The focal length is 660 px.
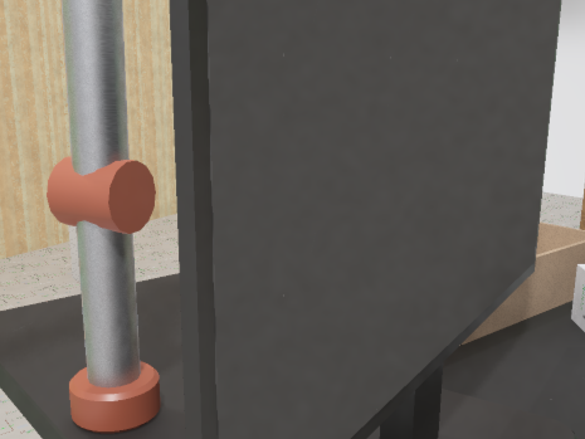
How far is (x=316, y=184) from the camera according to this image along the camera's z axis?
0.289 metres

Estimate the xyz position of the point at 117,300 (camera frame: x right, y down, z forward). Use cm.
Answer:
(-14.0, 6.5, 52.7)

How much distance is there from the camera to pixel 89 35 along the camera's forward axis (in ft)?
1.578

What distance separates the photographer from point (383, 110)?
336 mm

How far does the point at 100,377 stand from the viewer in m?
0.539

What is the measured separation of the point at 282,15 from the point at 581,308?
0.640 m

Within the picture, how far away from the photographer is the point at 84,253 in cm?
51.8

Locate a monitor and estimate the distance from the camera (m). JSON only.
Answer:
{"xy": [359, 204], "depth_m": 0.327}

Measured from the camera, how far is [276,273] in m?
0.270

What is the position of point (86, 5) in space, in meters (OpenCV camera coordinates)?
(-0.148, -0.153, 0.476)

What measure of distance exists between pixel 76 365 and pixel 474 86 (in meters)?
0.464

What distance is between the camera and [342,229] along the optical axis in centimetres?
31.5

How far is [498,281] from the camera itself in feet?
1.877
